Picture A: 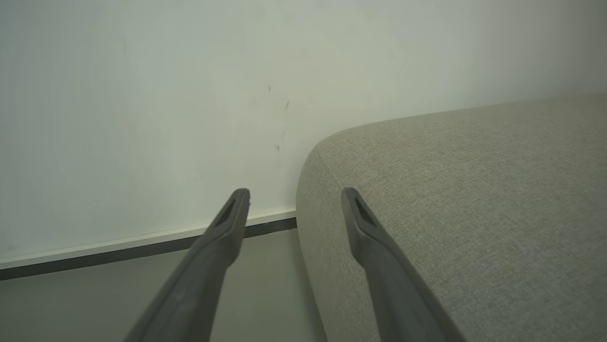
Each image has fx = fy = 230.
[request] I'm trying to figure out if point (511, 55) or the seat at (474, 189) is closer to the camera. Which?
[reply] the seat at (474, 189)
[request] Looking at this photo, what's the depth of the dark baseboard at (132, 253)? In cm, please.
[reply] 56.4 centimeters
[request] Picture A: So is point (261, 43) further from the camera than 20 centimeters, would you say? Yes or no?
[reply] yes
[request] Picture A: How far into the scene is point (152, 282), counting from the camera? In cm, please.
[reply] 51.4 centimeters
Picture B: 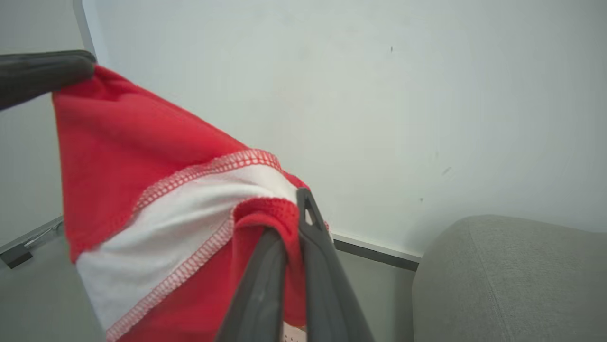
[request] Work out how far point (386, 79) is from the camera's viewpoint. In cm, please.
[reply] 48.4 centimeters
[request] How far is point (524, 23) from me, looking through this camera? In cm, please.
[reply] 36.4 centimeters
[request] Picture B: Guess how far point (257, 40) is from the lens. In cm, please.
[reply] 54.1 centimeters
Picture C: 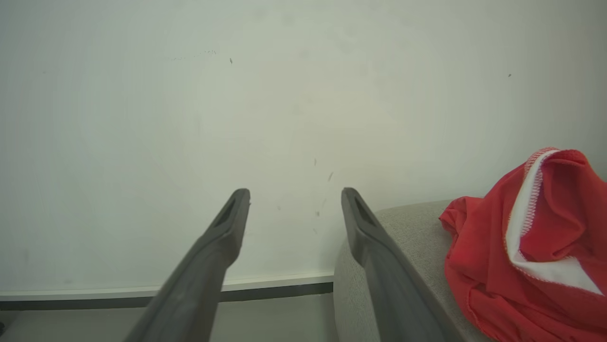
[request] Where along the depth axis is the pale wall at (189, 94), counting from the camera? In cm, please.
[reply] 41.9 centimeters
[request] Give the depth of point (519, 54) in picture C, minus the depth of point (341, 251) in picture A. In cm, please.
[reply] 18.6 centimeters
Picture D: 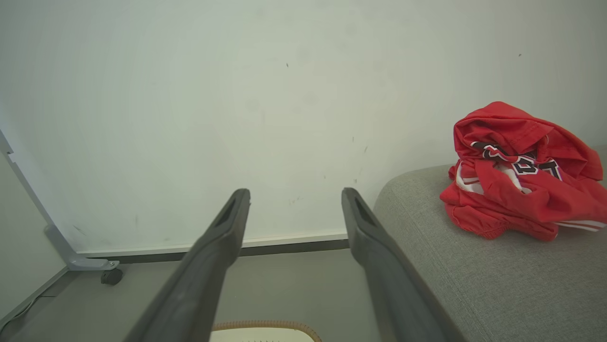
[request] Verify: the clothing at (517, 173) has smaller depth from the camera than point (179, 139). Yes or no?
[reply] yes
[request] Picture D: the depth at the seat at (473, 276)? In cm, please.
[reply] 26.2 centimeters
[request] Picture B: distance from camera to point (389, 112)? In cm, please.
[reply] 51.2 centimeters
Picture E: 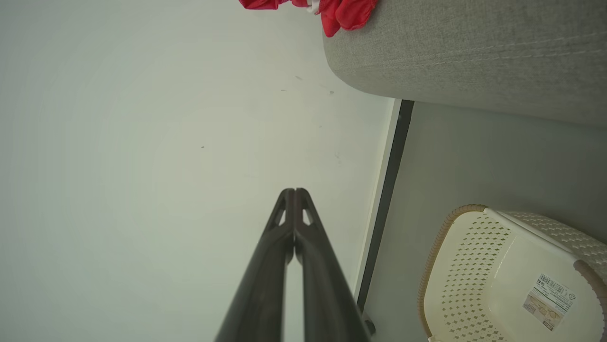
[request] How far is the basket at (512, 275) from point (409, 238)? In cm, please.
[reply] 29.0 centimeters
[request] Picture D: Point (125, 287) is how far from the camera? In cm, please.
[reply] 75.1 centimeters
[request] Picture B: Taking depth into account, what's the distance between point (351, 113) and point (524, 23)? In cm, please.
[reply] 34.0 centimeters
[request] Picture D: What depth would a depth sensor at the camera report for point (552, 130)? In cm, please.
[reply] 26.8 centimeters
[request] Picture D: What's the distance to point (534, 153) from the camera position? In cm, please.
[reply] 27.8 centimeters
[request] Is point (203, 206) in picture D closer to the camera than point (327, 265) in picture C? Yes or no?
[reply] no
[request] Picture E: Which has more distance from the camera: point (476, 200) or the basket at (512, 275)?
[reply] point (476, 200)
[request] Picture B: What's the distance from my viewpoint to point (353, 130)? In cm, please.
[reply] 55.9 centimeters
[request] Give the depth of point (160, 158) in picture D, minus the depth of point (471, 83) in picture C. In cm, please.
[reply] 23.3 centimeters
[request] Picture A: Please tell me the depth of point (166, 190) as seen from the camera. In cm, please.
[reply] 49.8 centimeters
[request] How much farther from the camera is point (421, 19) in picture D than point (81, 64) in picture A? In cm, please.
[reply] 13.3 centimeters
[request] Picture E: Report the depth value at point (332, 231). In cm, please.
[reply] 79.3 centimeters
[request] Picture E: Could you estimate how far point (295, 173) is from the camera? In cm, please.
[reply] 67.6 centimeters
